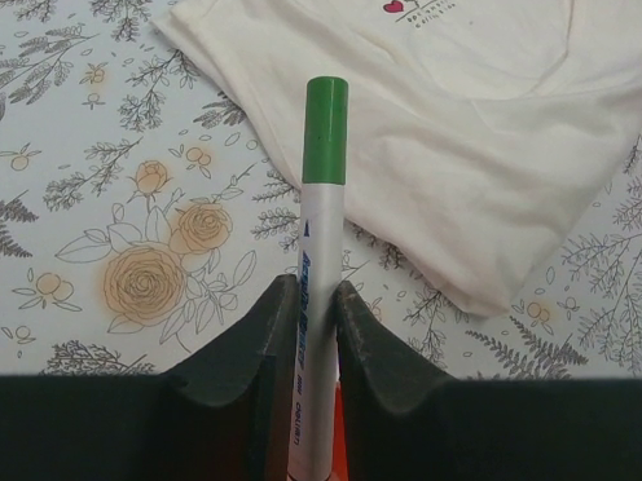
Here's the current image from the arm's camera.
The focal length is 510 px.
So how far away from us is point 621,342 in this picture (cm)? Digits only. 28.7
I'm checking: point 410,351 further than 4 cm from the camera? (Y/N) Y
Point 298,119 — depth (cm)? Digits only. 27.7
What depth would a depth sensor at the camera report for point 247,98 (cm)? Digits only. 27.9
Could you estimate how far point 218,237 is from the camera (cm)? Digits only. 26.3
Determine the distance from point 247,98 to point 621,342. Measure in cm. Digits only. 25.1
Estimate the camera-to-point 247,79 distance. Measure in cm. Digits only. 28.0
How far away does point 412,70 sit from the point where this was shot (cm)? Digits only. 29.2
